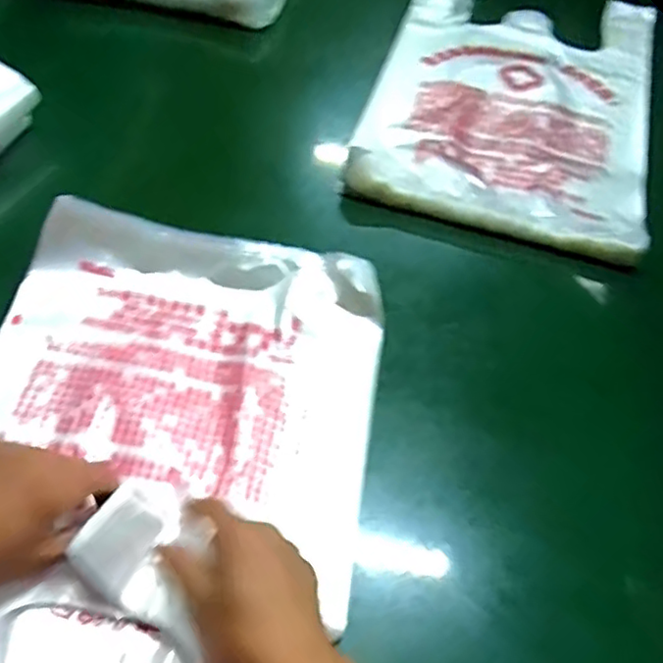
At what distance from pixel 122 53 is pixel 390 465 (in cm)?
72.7

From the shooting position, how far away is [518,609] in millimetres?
408

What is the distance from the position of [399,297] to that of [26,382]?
30.9 centimetres

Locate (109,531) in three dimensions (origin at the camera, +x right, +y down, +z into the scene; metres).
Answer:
(-0.132, 0.118, 0.364)

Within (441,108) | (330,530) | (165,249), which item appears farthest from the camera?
(441,108)

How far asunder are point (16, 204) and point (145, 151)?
0.46m

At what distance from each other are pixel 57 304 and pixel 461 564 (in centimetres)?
36.0

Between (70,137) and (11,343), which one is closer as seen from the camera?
(11,343)

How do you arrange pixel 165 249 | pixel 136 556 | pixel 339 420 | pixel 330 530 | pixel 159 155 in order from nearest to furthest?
pixel 136 556 < pixel 330 530 < pixel 339 420 < pixel 165 249 < pixel 159 155

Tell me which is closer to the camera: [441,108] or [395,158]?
[395,158]

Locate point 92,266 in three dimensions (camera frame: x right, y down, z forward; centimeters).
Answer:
(-19.9, -5.4, 51.5)

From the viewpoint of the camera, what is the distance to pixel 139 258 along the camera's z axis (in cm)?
52.3

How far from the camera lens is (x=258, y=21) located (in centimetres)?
76.7

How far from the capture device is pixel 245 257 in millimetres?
528

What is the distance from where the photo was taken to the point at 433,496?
0.45 meters

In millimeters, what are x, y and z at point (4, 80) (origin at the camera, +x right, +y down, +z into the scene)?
(-316, -242, 596)

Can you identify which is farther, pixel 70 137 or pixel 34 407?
pixel 70 137

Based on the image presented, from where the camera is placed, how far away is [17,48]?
824mm

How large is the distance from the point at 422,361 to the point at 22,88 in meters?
0.47

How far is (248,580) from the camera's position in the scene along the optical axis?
328 mm

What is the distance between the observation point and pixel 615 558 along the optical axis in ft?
1.42

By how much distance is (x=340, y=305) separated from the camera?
20.45 inches

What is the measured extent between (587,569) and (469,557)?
7.7 cm
